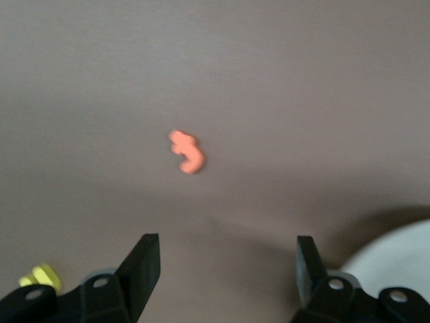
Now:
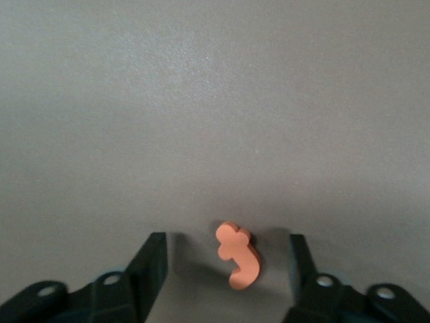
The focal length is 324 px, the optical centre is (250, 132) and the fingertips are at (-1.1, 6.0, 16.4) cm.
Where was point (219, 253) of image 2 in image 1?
[171, 148]
